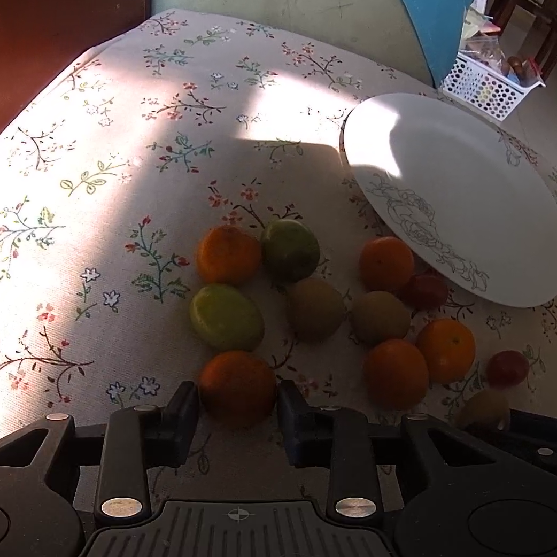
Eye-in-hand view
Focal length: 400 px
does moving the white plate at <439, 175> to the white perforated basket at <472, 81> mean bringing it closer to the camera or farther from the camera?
Farther.
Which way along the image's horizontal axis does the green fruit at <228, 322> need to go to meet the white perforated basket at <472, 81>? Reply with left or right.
Right.
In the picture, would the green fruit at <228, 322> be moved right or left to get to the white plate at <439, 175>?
Right.
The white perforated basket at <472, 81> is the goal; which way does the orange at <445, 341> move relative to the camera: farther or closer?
Farther.
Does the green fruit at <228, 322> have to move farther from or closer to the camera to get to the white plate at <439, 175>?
Farther.
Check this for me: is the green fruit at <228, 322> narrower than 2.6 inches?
Yes.
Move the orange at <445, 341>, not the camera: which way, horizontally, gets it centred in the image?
Left.
